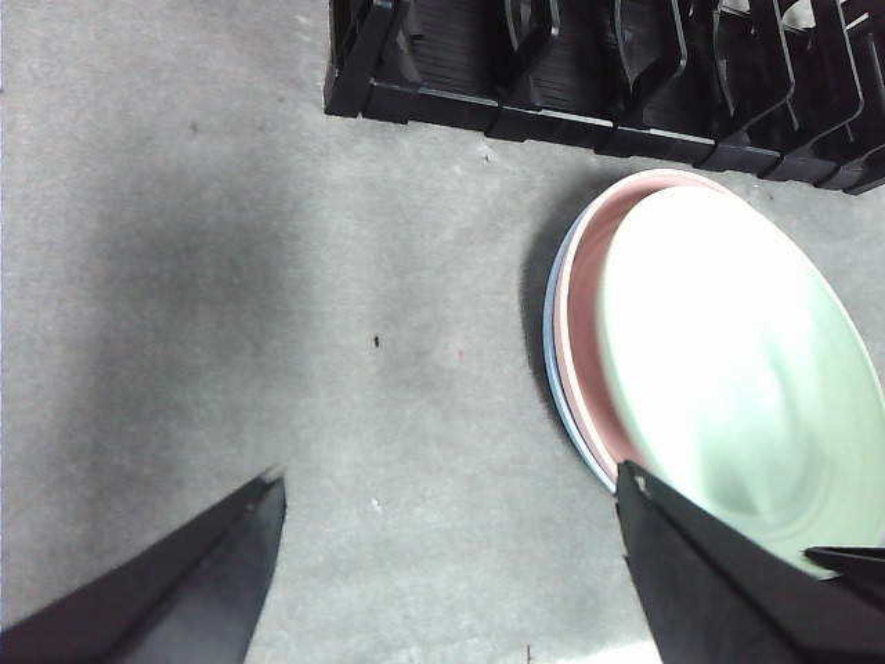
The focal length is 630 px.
What about the black rack at (705, 83), within 50 centimetres of the jaw tips?
Yes.

